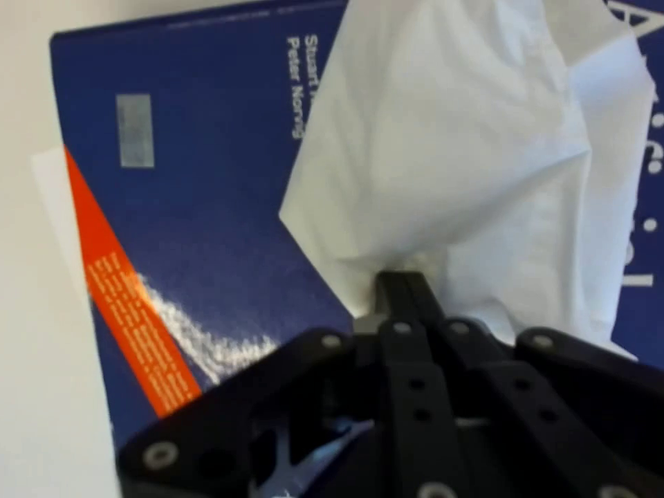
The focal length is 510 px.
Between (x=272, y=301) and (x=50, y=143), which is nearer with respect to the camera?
(x=272, y=301)

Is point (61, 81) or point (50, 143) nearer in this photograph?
point (61, 81)

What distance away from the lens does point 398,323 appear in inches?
5.15

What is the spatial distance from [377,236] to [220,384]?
0.074 metres

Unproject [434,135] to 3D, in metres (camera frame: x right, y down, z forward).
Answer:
(0.030, -0.033, 0.149)

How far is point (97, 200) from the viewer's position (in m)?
0.191

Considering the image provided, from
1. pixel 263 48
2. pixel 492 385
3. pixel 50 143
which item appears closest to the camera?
pixel 492 385

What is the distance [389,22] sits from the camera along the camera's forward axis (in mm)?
147

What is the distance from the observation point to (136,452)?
84 millimetres

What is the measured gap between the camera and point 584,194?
149mm

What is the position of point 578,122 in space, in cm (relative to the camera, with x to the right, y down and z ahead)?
(6.7, -3.5, 14.3)

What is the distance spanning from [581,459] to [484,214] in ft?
0.279

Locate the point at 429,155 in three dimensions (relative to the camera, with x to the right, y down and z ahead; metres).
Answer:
(0.028, -0.027, 0.149)

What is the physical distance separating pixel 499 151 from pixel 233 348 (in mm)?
118

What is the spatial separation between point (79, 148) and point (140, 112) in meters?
0.029

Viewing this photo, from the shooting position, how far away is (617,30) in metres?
0.142

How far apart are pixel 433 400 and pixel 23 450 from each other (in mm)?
267

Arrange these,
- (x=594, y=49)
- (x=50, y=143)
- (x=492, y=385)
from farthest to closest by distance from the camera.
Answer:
(x=50, y=143), (x=594, y=49), (x=492, y=385)

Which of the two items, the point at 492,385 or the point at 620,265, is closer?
the point at 492,385

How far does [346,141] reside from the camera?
0.521ft

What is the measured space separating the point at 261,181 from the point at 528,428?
120 mm

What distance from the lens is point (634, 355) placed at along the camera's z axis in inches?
6.65

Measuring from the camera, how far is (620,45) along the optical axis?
143mm
